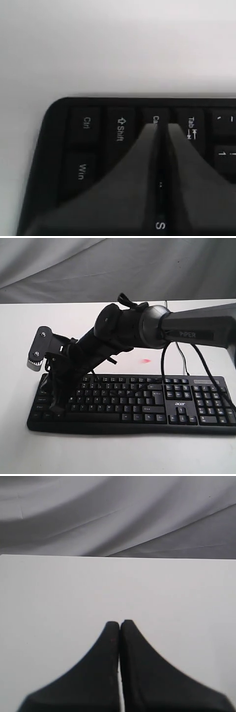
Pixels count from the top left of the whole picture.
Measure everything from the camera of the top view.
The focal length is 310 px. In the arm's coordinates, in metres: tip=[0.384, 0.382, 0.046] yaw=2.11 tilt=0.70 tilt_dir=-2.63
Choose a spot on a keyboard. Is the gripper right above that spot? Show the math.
Keyboard: pixel (85, 124)
Where the gripper would land: (155, 170)
Offset right in the image ≈ -0.038 m
Offset up in the image ≈ 0.022 m
Image right, in the arm's axes = (cos(yaw), sin(yaw)) = (cos(2.11), sin(2.11)) = (-0.513, 0.858)
Image up, in the arm's axes = (-sin(yaw), cos(yaw)) = (-0.858, -0.513)
Move = offset right · image right + offset up · image up = -0.038 · (-0.513, 0.858) + 0.022 · (-0.858, -0.513) = (0.001, -0.044) m
New position = tip + move = (0.384, 0.382) + (0.001, -0.044) = (0.385, 0.338) m
Distance to move = √(0.001² + (-0.044)²) = 0.044 m
Lined up (within 0.02 m)? 0.044 ≥ 0.02, so no
